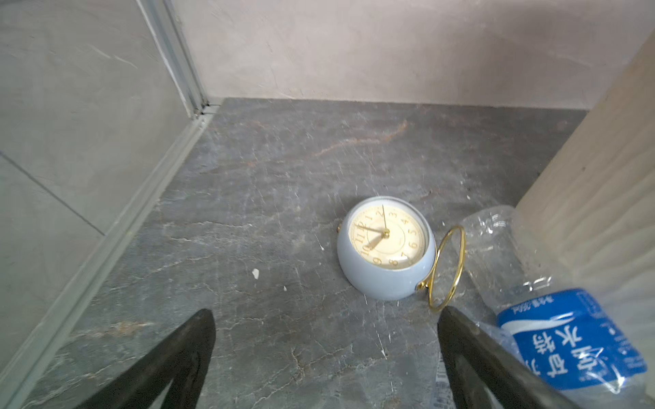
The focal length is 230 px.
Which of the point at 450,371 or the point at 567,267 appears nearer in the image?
the point at 450,371

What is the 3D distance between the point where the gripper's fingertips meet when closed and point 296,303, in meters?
0.13

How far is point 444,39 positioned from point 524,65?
156 millimetres

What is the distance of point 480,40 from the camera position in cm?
38.4

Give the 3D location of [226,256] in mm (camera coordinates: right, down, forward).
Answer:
(-107, 63, 242)

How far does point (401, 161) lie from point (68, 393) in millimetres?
390

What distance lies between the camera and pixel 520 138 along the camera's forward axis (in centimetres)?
36.8

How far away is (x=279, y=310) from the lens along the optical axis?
0.21 meters

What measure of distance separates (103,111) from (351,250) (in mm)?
361

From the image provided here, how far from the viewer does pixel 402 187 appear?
302mm

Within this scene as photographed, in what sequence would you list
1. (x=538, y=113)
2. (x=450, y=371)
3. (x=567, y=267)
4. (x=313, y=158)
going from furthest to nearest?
(x=538, y=113) → (x=313, y=158) → (x=567, y=267) → (x=450, y=371)

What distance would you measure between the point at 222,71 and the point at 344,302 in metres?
0.45

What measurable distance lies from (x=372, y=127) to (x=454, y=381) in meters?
0.35

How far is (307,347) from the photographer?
19.2 centimetres

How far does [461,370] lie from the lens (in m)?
0.08

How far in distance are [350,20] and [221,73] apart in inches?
10.15

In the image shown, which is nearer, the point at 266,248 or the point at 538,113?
the point at 266,248

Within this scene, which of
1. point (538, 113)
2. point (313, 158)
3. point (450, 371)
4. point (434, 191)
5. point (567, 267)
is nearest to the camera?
point (450, 371)

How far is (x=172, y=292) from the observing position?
219 millimetres

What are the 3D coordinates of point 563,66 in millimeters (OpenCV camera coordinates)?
(417, -209, 403)

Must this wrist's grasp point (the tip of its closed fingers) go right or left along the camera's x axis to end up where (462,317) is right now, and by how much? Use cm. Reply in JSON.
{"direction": "right", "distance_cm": 4.9}

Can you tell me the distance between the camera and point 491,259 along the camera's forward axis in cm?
19.0

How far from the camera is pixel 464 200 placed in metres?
0.29

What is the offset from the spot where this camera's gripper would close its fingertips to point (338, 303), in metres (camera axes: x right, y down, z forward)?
(0.011, 0.045, 0.119)

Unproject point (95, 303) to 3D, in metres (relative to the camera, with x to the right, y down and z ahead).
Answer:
(-0.216, 0.096, 0.214)

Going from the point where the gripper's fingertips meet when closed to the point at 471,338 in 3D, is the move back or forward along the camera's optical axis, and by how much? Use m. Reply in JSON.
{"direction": "back", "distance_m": 0.019}
